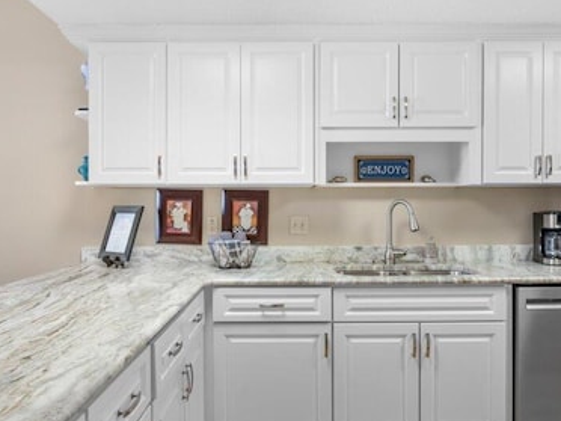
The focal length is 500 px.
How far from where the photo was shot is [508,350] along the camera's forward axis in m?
2.52

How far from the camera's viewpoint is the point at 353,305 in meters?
2.51

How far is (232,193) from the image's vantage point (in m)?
3.12

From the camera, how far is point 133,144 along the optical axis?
2807 mm

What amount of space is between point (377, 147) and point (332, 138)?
0.43 metres

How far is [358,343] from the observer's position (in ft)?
8.22

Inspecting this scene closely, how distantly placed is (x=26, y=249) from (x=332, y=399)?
208 cm

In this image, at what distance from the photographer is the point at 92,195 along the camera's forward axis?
314 centimetres

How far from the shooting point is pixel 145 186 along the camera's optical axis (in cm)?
306

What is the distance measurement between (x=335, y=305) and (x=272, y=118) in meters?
1.08

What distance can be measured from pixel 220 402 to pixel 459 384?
120cm

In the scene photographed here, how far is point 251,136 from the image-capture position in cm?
280

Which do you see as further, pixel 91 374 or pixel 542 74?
pixel 542 74

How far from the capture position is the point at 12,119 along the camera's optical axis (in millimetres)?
3123

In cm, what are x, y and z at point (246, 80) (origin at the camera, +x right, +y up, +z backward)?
(-19, 72, -280)

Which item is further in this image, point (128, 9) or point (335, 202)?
point (335, 202)

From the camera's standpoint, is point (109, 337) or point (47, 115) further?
point (47, 115)

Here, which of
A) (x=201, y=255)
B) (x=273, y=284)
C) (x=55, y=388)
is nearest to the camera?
(x=55, y=388)

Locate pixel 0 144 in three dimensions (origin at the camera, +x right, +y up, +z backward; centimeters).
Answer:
(-175, 41, -312)

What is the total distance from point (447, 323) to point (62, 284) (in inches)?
72.2

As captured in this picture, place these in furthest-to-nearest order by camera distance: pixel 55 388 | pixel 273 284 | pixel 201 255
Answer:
pixel 201 255 > pixel 273 284 > pixel 55 388

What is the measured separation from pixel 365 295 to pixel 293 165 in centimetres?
82

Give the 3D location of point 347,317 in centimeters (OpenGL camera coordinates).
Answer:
(34, -54, -251)
